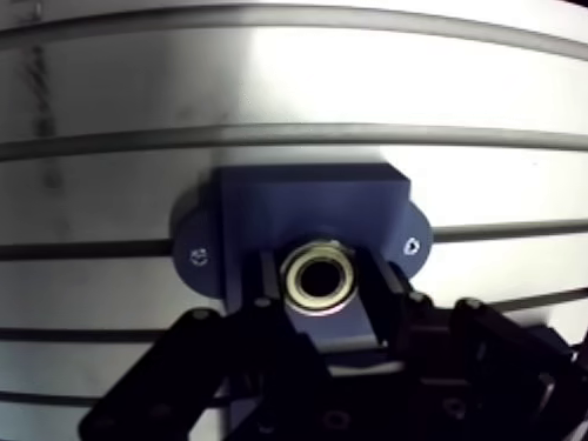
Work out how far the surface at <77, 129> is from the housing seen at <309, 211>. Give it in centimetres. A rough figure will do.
About 10 cm.

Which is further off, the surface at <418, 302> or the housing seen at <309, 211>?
The housing seen at <309, 211>.

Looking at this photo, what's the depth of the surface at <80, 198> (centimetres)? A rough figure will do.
About 18 cm.

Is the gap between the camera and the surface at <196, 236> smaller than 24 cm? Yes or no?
Yes.

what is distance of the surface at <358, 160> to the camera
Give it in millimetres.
About 195 mm.

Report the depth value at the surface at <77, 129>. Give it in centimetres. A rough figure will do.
About 17 cm.

